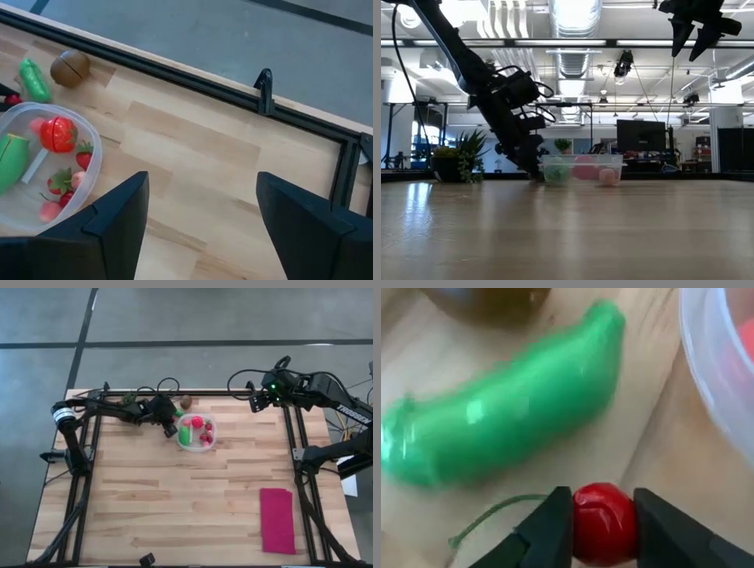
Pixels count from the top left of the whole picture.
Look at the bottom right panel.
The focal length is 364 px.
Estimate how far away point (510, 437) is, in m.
0.110
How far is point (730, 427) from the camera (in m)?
0.086
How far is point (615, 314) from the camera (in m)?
0.121
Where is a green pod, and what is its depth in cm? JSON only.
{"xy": [500, 402], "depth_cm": 11.0}
